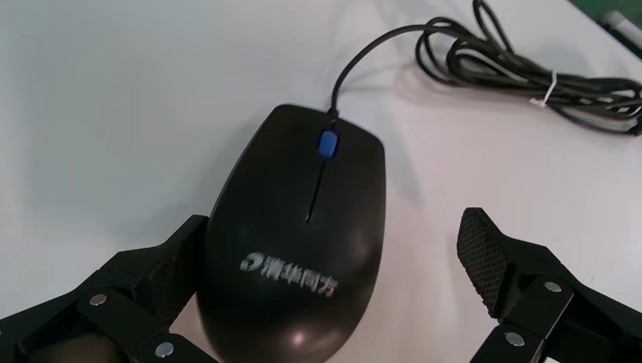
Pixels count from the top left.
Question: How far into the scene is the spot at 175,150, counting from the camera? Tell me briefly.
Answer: 169 millimetres, roughly.

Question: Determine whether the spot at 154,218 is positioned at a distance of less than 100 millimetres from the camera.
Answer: nope

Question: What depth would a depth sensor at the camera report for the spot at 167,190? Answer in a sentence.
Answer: I'd say 160 millimetres.

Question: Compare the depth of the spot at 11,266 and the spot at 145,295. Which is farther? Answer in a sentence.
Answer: The spot at 11,266, it's more distant.

